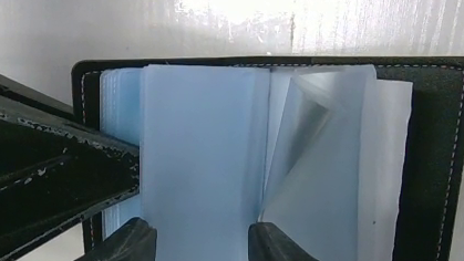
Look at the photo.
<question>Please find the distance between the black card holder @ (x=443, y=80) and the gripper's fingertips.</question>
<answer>0.104 metres</answer>
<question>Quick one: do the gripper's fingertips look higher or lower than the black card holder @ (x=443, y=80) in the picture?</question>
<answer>lower</answer>
